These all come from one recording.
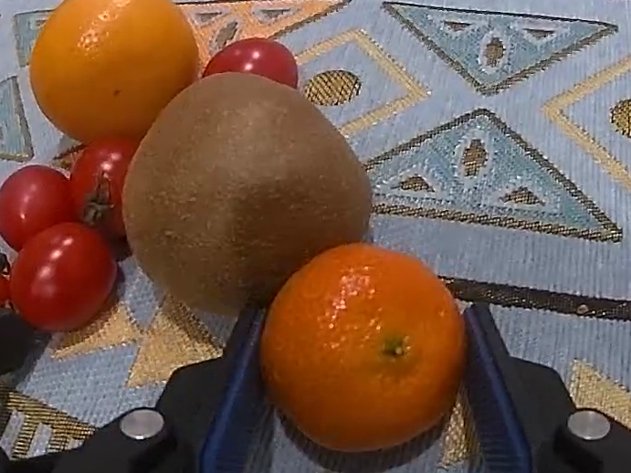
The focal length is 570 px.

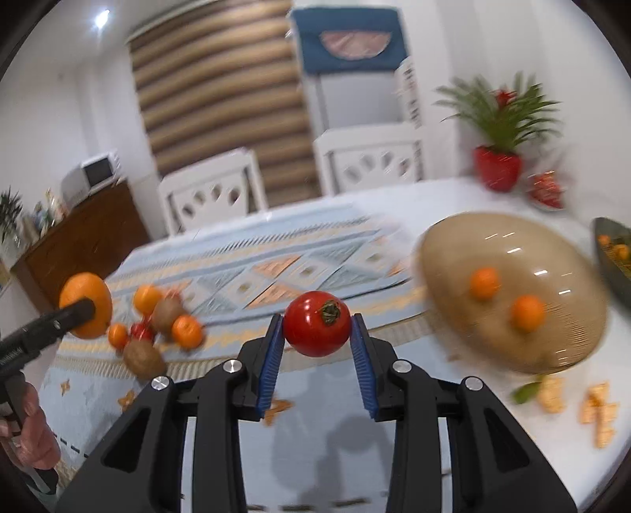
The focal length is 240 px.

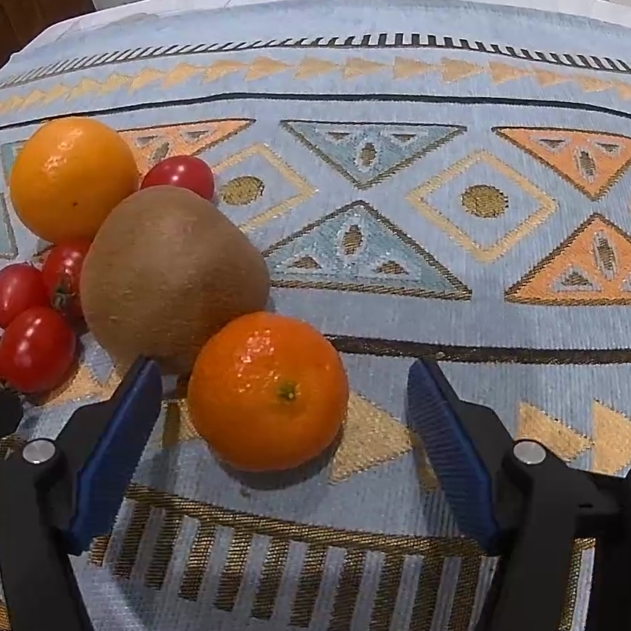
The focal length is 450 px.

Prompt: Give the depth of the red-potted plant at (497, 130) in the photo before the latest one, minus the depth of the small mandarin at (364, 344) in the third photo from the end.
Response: 32.7cm

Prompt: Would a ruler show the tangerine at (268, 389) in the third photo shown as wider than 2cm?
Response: yes

